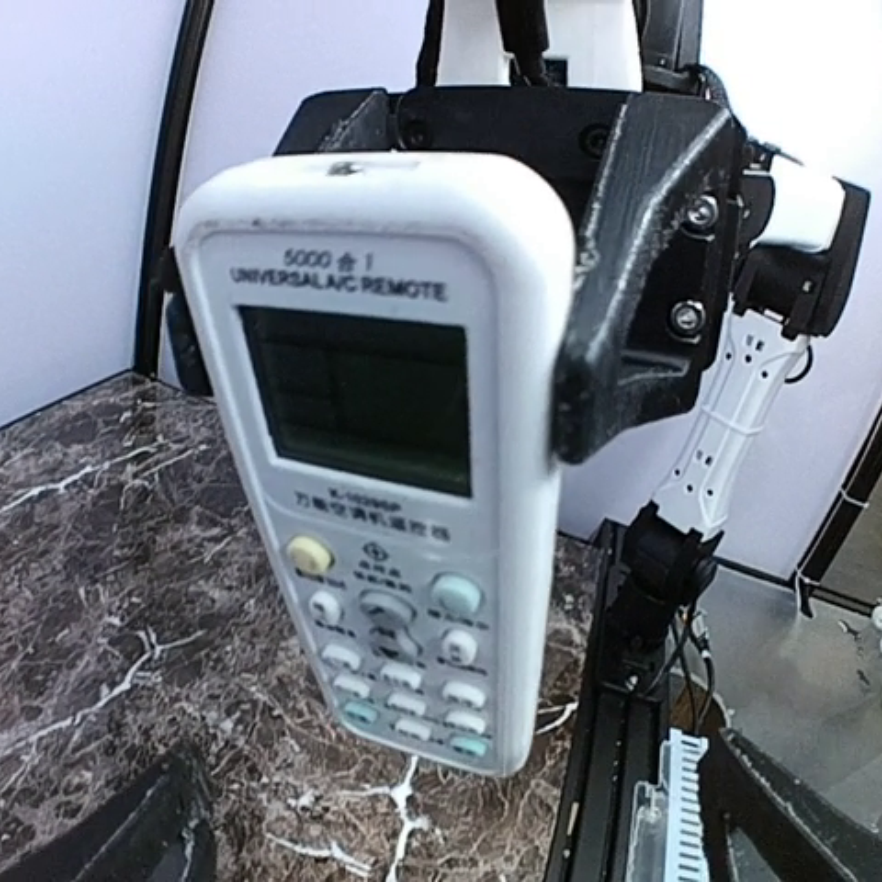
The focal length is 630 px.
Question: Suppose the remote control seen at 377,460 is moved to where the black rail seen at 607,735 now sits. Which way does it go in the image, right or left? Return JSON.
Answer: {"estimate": "right"}

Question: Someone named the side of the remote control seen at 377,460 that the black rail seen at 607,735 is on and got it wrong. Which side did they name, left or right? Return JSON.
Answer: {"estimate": "left"}

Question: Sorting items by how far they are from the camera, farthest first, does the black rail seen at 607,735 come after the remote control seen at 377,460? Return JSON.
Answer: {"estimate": "no"}

